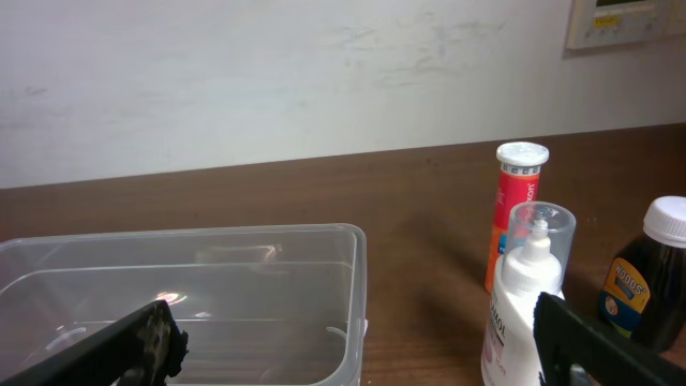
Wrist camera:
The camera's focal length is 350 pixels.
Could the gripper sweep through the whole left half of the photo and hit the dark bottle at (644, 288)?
no
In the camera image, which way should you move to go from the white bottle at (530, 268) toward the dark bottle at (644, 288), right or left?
right
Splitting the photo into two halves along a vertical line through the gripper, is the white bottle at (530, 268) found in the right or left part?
right
